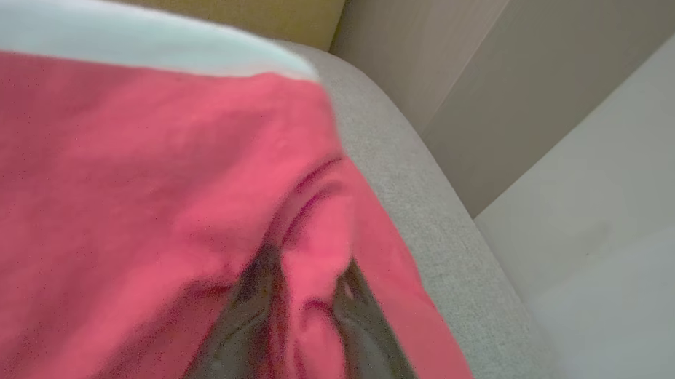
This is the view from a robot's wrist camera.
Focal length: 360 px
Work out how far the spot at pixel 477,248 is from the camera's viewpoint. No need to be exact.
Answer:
The camera sees the spot at pixel 477,248 at a depth of 24 centimeters.
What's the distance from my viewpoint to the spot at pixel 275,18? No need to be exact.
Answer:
Along the camera's viewing axis, the spot at pixel 275,18 is 39 centimeters out.
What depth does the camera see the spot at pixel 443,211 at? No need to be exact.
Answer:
The spot at pixel 443,211 lies at roughly 25 centimeters from the camera.
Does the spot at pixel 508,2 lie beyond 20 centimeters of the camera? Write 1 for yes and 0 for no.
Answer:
1
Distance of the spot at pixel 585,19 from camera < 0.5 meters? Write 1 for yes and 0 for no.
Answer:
1
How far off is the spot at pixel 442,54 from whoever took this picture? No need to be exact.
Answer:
The spot at pixel 442,54 is at a depth of 36 centimeters.
